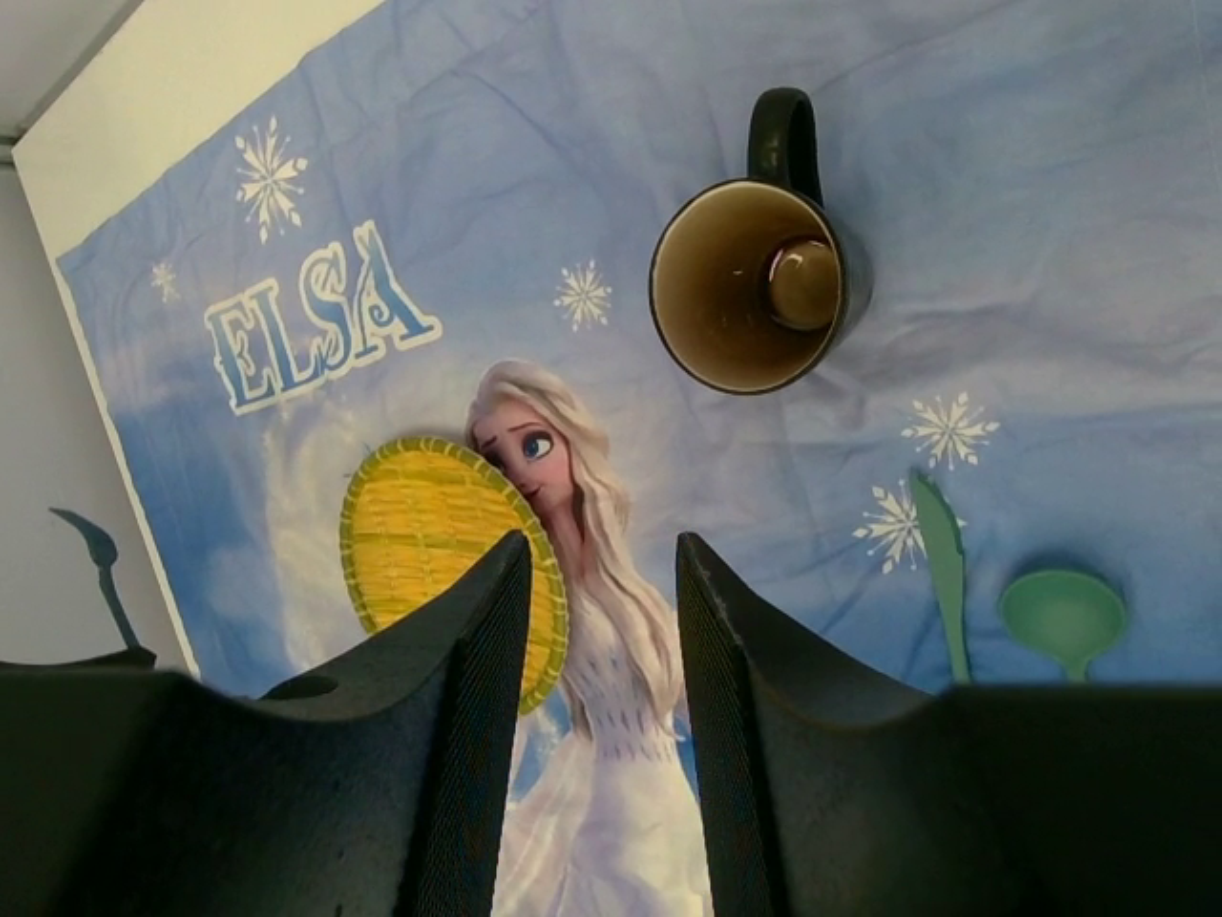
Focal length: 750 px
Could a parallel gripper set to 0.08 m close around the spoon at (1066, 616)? yes
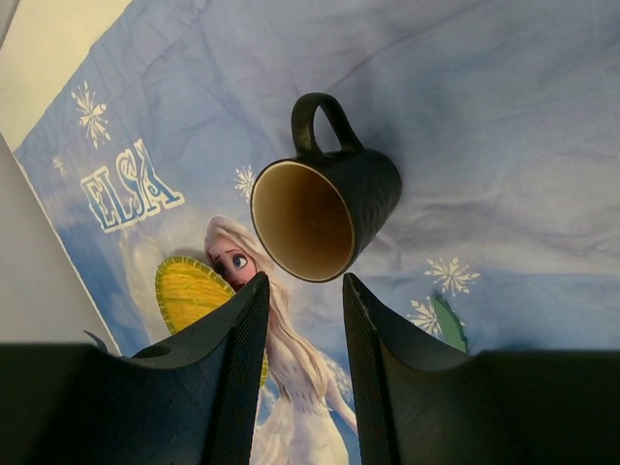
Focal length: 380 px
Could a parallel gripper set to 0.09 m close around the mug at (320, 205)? yes
